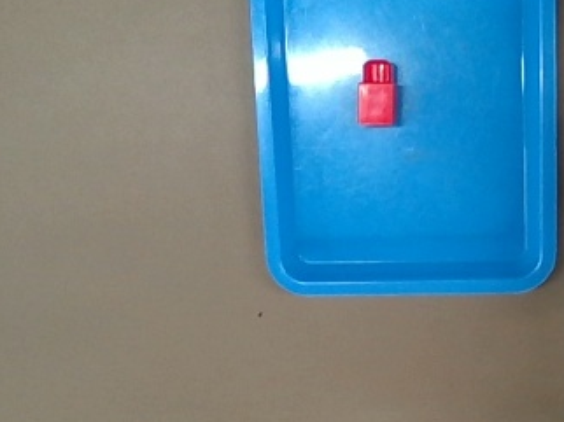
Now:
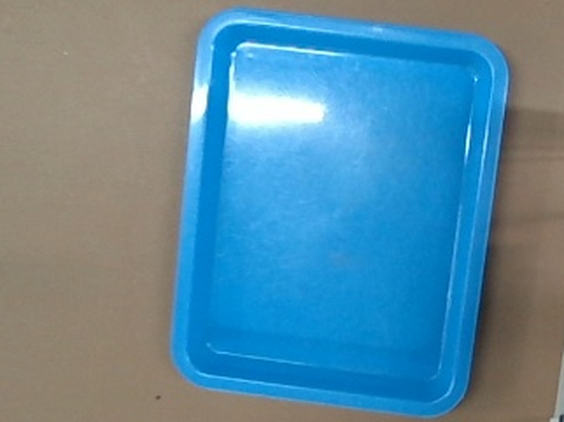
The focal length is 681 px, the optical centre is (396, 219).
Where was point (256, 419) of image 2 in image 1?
[356, 321]
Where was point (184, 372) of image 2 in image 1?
[283, 283]
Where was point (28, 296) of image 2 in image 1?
[127, 236]
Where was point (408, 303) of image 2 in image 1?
[487, 187]
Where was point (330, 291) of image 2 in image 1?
[409, 187]
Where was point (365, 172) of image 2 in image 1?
[426, 65]
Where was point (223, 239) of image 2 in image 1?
[299, 152]
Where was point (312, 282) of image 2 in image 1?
[391, 181]
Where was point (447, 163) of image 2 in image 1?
[505, 43]
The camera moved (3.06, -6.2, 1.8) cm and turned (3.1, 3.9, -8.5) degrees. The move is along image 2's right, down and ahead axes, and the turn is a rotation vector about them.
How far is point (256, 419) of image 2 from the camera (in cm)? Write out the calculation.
Match in image 1: (356, 321)
Lens distortion: small
Corrected for the turn = (356, 321) rotated by (-3.1, -3.9, 8.5) degrees = (291, 349)
Disparity in y = 349 - 419 = -70 px
Pixels from centre = 349 - 219 = 130 px
Depth = (focal length * move down - pixels from centre * move ahead) / disparity = (681 * (-6.2) - 130 * 1.8) / (-70) = (-4222.2 - 234) / (-70) = -4456.2 / (-70) = 63.7 cm
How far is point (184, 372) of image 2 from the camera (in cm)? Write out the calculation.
Match in image 1: (283, 283)
Lens distortion: small
Corrected for the turn = (283, 283) rotated by (-3.1, -3.9, 8.5) degrees = (223, 300)
Disparity in y = 300 - 372 = -72 px
Pixels from centre = 300 - 219 = 81 px
Depth = (focal length * move down - pixels from centre * move ahead) / disparity = (681 * (-6.2) - 81 * 1.8) / (-72) = (-4222.2 - 145.8) / (-72) = -4368 / (-72) = 60.7 cm
